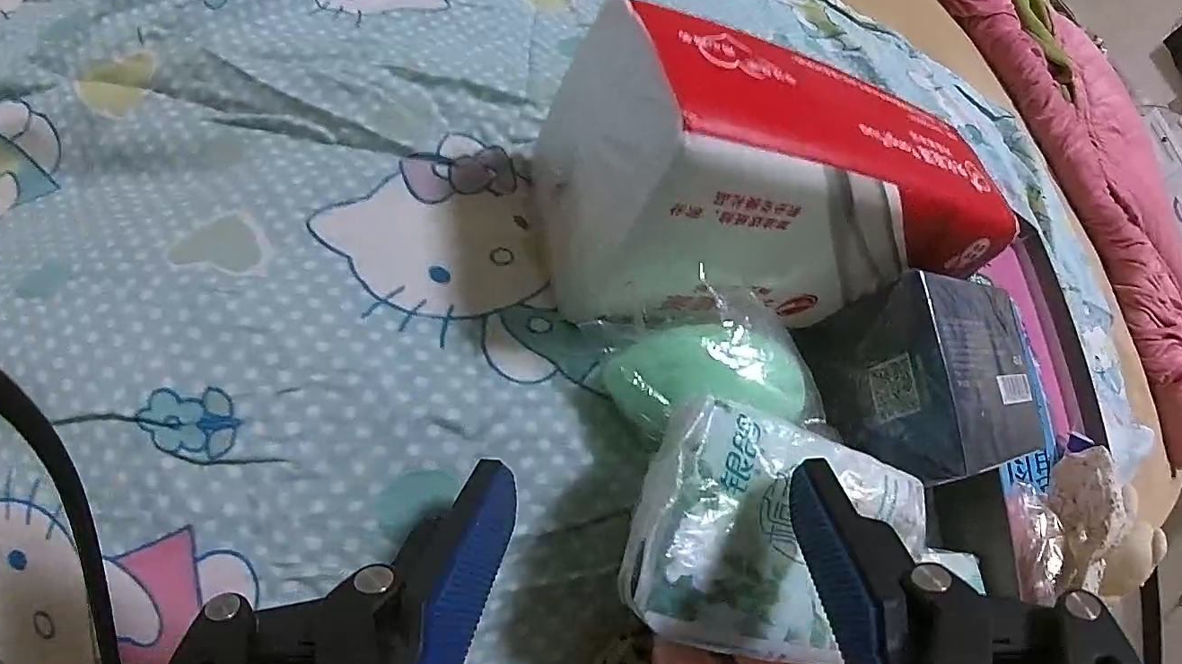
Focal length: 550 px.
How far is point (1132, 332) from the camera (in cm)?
62.1
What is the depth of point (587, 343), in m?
0.170
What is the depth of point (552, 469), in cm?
14.7
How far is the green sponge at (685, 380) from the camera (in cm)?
16.4
